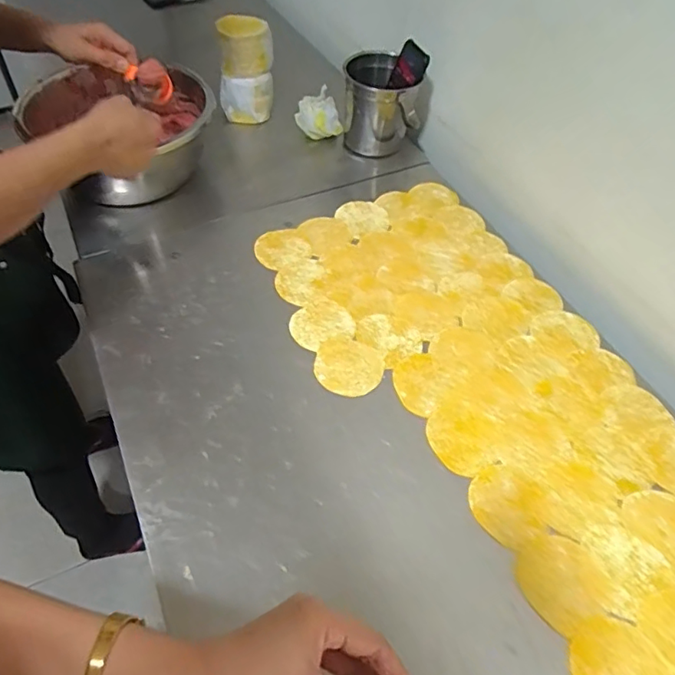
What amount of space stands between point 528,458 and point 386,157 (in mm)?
565

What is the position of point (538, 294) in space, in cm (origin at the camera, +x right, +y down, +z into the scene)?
(27.7, -6.0, 76.5)

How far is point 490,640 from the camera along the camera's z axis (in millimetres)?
506

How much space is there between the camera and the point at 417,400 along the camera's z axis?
2.126 feet

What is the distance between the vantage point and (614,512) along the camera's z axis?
58.7cm

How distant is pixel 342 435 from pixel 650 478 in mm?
333

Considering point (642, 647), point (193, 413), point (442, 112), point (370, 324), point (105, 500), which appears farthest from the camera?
point (105, 500)

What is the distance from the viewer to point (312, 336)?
27.23 inches

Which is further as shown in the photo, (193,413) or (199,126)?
(199,126)

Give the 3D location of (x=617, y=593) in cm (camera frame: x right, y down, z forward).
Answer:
(26.1, 23.9, 54.0)

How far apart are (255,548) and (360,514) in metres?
0.111

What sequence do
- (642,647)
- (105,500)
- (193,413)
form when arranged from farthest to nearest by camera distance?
(105,500), (193,413), (642,647)

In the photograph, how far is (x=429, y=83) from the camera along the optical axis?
2.937 ft

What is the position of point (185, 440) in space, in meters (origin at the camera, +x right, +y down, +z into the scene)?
(-0.170, 0.115, 0.597)

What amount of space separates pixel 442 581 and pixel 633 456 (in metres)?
0.265

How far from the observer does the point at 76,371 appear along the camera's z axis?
4.680 feet

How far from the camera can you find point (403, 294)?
0.745m

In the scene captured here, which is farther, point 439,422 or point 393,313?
point 393,313

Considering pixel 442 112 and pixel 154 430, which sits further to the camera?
pixel 442 112

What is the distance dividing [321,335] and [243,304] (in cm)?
11.7

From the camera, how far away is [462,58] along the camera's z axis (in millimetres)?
847

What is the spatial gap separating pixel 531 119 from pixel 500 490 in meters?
0.538

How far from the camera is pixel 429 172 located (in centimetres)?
93.6
